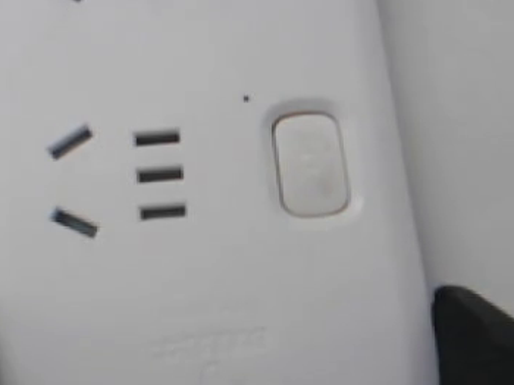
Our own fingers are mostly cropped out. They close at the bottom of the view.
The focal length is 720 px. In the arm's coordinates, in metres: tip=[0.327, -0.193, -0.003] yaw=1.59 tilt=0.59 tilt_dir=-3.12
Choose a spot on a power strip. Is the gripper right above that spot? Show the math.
Power strip: at (201, 225)
Where the gripper would land: (215, 369)
Gap right in the picture ≈ -0.003 m
Gap up in the picture ≈ 0.021 m
Picture right, in the arm's axes = (cos(yaw), sin(yaw)) = (cos(1.59), sin(1.59)) = (-0.019, 1.000)
Picture up, in the arm's axes = (-sin(yaw), cos(yaw)) = (-1.000, -0.019)
Move = gap right × picture right + gap up × picture up = -0.003 × (-0.019, 1.000) + 0.021 × (-1.000, -0.019) = (-0.021, -0.003) m
Target = tip + move = (0.327, -0.193) + (-0.021, -0.003) = (0.306, -0.196) m
Length of the move = √((-0.021)² + (-0.003)²) = 0.021 m
Lined up (within 0.02 m)? 0.021 ≥ 0.02, so no
